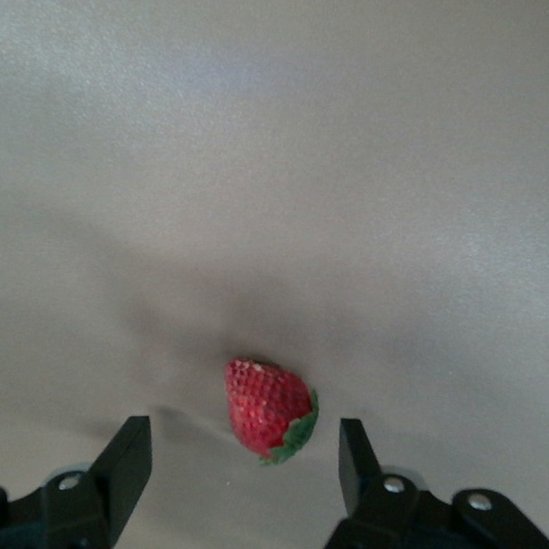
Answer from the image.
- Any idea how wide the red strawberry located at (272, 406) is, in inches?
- I'd say 1.2 in.
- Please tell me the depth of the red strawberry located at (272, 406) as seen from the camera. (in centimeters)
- It's 14.7 cm away.
